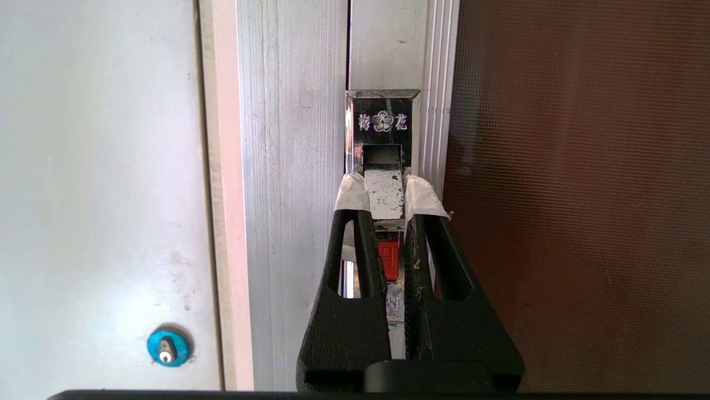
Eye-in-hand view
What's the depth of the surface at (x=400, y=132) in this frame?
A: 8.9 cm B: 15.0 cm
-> B
